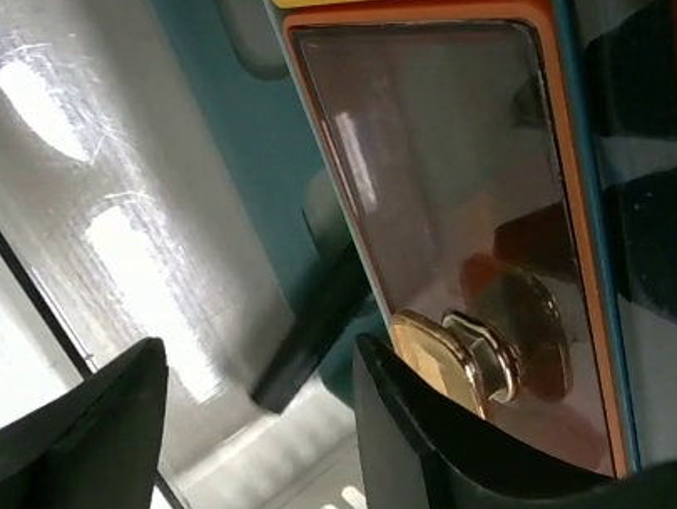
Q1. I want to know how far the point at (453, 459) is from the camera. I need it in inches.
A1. 3.1 in

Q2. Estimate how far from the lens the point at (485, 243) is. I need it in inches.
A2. 5.1 in

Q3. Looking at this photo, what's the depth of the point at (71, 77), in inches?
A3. 7.8 in

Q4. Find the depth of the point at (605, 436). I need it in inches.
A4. 5.3 in

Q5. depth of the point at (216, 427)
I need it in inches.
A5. 10.5 in

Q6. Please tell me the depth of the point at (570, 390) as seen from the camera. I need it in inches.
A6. 5.3 in

